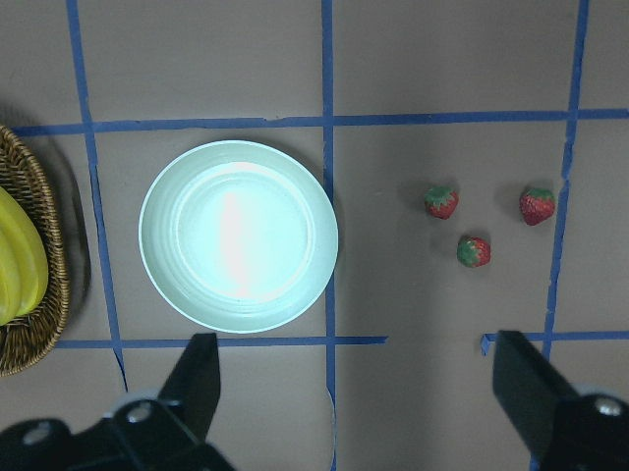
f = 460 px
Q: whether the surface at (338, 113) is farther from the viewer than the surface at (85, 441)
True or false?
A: true
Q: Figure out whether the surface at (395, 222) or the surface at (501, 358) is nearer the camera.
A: I'd say the surface at (501, 358).
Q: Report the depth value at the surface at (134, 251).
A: The surface at (134, 251) sits about 480 millimetres away.
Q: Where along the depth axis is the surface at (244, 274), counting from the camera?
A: Around 478 millimetres.
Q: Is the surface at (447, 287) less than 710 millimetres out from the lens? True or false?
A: true
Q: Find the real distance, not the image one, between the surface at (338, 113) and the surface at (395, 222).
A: approx 123 millimetres
